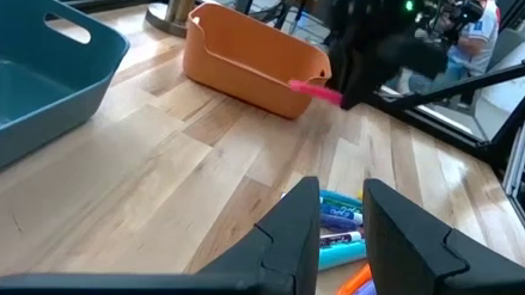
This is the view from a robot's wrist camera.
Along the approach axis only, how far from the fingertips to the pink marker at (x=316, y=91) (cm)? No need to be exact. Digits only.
37
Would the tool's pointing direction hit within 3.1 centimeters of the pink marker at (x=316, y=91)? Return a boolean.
False
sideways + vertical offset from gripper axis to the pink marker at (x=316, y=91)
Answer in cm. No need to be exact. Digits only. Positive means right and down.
(-1, 6)
